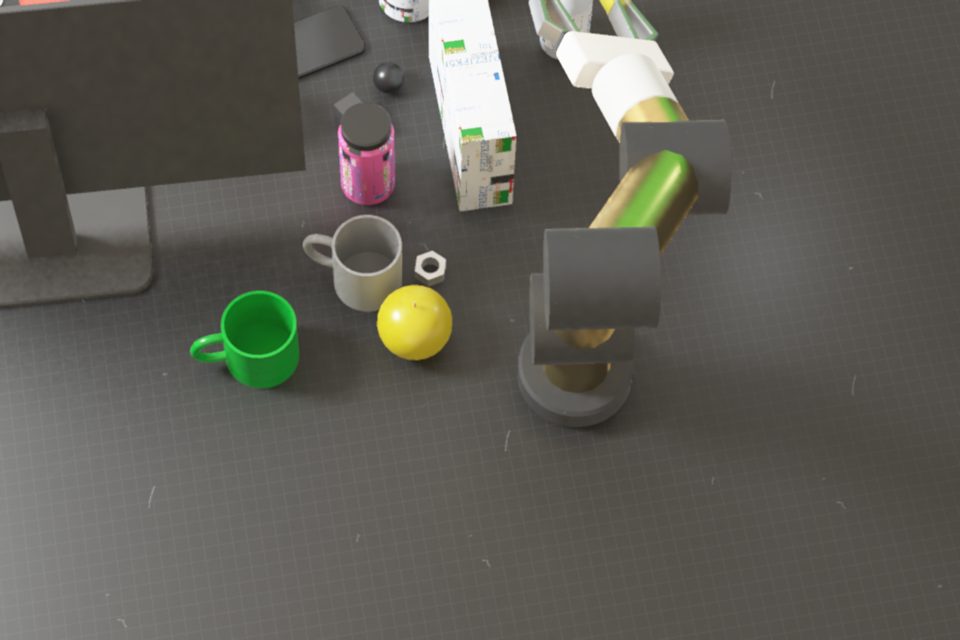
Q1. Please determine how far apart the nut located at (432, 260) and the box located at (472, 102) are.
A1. 0.6 ft

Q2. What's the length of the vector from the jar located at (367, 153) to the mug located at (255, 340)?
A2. 0.8 ft

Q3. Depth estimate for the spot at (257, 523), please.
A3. 9.2 ft

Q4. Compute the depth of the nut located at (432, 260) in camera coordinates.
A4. 9.7 ft

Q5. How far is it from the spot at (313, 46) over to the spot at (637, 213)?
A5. 2.2 ft

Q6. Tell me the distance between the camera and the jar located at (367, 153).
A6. 9.5 ft

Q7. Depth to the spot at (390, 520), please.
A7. 9.2 ft

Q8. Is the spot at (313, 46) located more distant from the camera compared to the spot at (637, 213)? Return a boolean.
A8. true

